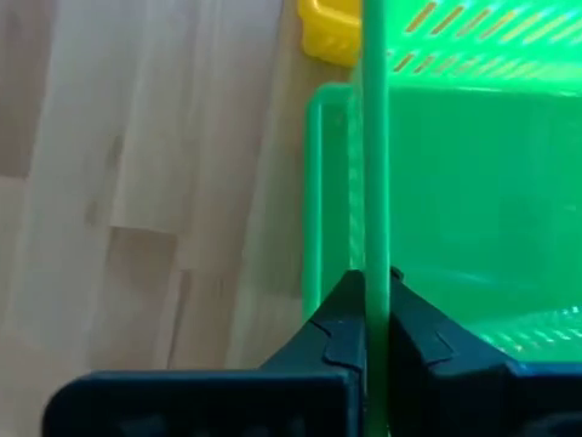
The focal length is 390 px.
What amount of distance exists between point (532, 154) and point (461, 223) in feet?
0.176

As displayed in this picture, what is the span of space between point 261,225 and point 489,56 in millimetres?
161

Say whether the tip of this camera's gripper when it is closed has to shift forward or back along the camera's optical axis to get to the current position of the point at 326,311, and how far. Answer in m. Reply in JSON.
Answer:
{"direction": "back", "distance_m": 0.029}

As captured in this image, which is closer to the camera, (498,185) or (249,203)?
(498,185)

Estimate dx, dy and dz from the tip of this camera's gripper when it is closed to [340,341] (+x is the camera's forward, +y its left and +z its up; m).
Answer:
(-0.042, 0.014, -0.002)

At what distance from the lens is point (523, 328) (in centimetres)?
20.1

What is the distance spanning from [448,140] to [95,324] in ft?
0.735

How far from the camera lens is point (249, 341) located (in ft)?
0.859

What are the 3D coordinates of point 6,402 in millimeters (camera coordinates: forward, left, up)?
(233, 156, -101)

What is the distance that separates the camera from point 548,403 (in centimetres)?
3.3

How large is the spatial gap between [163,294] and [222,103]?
0.123m

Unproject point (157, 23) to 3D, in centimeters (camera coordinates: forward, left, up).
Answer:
(24.3, 7.9, 11.6)

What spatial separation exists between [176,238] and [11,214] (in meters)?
0.086

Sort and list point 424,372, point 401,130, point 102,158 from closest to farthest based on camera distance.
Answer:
point 424,372 < point 401,130 < point 102,158

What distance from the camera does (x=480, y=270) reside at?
20.6 cm

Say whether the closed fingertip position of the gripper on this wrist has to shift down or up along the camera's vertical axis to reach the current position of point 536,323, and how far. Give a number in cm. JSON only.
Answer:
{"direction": "down", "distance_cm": 3.9}

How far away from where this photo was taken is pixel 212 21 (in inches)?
9.81

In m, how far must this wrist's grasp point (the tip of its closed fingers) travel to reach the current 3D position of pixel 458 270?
0.120

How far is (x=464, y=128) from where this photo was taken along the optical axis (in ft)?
0.640

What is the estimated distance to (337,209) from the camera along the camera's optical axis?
234 mm

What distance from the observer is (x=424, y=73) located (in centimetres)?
18.3

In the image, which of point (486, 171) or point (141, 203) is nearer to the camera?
point (486, 171)

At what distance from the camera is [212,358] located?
25.7 centimetres

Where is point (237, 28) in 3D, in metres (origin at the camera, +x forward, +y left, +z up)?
(0.252, 0.033, 0.119)

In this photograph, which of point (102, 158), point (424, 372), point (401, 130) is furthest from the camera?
point (102, 158)

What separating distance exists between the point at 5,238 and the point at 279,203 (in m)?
0.152
